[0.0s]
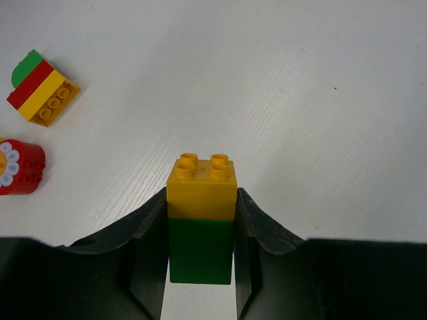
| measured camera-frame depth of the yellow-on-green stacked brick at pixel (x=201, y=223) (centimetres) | 12 |
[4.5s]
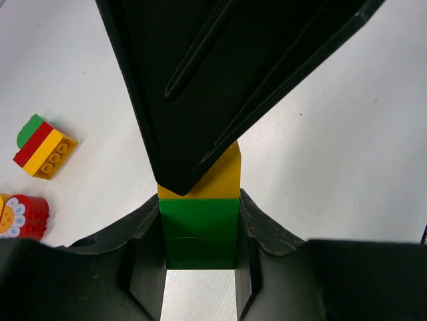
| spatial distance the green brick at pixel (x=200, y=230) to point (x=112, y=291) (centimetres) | 6 |
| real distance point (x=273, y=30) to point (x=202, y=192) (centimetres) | 7 |
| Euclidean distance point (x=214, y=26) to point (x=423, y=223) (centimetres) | 33 |
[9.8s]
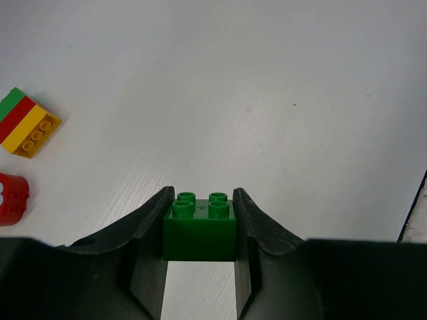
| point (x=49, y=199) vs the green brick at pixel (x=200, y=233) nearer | green brick at pixel (x=200, y=233) |
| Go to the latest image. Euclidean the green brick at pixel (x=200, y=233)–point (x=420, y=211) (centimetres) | 30 |
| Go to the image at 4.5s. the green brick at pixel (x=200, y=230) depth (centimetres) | 12 |
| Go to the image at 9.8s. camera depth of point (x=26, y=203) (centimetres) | 32 |
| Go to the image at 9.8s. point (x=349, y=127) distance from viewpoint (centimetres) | 31 |
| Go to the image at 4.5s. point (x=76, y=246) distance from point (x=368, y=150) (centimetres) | 32 |
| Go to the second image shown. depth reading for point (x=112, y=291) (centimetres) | 6 |
